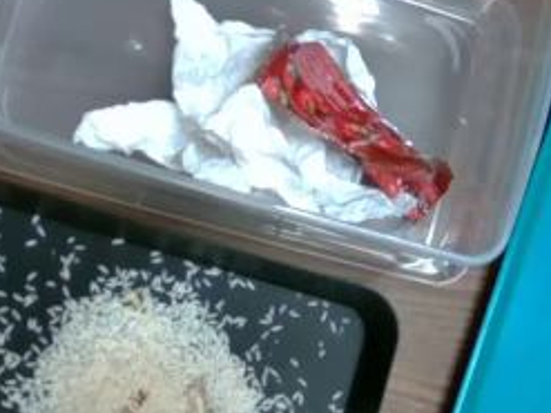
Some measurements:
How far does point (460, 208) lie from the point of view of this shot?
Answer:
435 millimeters, roughly.
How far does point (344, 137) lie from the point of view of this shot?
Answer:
410 millimeters, roughly.
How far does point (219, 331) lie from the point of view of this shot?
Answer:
426 millimeters, roughly.
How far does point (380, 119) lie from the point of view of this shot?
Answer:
430 millimeters, roughly.
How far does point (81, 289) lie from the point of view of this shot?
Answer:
422 millimeters, roughly.
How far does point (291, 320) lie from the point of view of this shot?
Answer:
431 millimeters, roughly.
